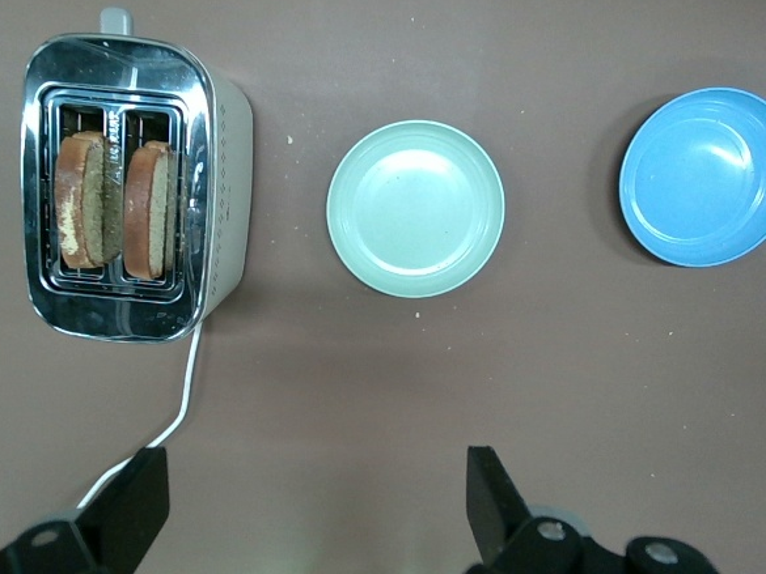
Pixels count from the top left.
### Swiping the silver toaster away from the gripper: right or left, from the camera's view?
Left.

### Pushing the silver toaster rightward: does that bring it nearer the image centre?
Yes.

